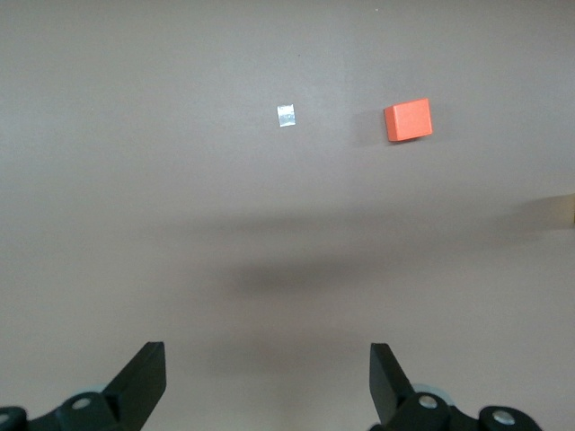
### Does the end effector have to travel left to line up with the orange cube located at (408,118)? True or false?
false

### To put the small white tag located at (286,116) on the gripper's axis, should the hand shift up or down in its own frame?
up

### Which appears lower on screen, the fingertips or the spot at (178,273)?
the fingertips

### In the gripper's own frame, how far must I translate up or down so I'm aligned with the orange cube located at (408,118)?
up 17.3 centimeters

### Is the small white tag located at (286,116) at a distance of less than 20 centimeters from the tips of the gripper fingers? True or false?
false

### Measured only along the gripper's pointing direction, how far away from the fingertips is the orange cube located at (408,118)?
33.5 centimeters

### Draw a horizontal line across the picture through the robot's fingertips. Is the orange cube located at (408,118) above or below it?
above

